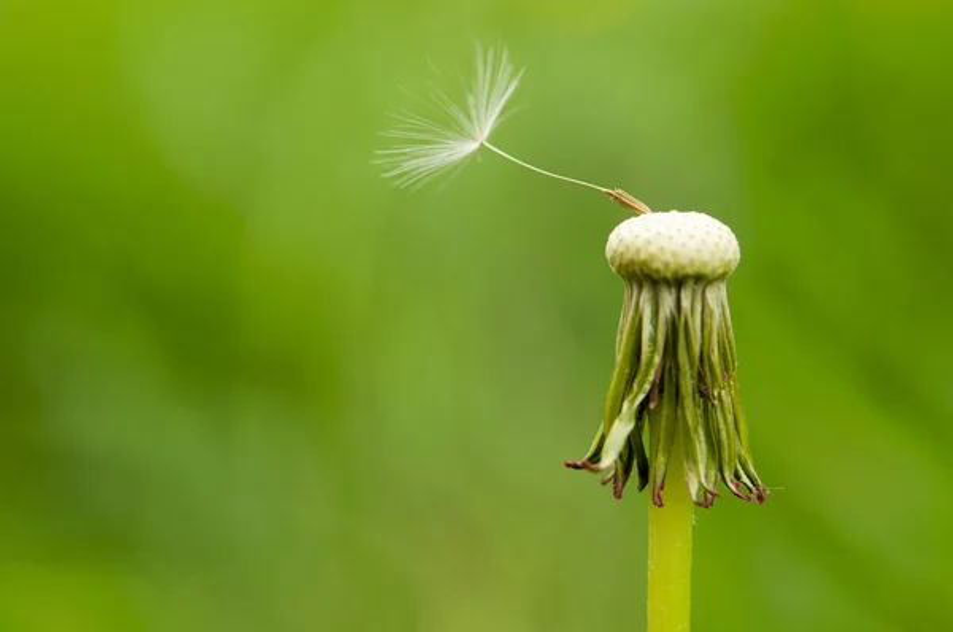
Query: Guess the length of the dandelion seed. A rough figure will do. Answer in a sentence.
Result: That's around 2 cm.
